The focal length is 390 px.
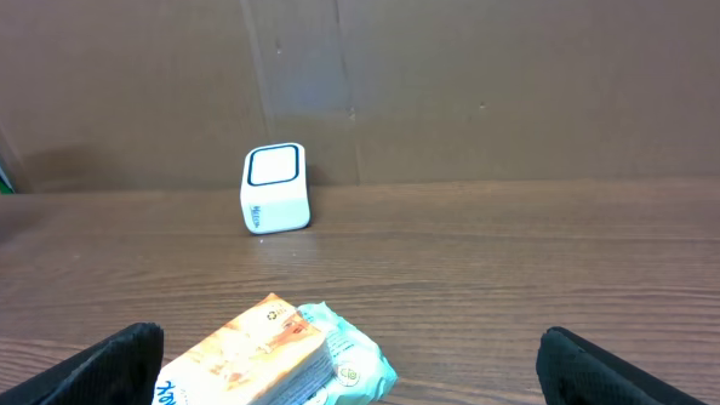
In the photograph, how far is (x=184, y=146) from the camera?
708mm

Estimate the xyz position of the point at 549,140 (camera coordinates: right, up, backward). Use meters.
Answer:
(0.267, 0.088, -0.556)

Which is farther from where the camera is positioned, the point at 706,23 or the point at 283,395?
the point at 706,23

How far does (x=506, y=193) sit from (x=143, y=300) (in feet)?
1.583

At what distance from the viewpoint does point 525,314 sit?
346 mm

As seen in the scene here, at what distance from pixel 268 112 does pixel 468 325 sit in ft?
1.509

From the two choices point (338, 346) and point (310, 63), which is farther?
point (310, 63)

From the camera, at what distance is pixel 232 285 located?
438 mm

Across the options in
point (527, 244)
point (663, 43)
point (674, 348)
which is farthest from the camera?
point (663, 43)

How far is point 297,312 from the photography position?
0.629 ft

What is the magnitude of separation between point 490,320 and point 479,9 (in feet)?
1.270

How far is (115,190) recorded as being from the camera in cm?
79.5

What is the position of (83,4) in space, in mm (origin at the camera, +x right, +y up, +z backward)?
(-454, 325, -627)

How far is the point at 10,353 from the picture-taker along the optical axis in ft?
1.241

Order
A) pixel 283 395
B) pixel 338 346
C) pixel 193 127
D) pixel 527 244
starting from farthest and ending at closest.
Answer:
pixel 193 127, pixel 527 244, pixel 338 346, pixel 283 395

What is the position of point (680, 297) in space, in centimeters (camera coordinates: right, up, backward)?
(27.7, -8.2, -34.3)

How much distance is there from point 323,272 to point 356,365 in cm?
25.4

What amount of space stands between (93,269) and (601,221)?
63.9 centimetres

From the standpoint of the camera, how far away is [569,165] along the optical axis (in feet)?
1.856

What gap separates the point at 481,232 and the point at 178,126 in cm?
54.5

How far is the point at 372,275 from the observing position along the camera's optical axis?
1.389 feet

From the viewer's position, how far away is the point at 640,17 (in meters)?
0.469

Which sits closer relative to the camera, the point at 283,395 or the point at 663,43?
the point at 283,395
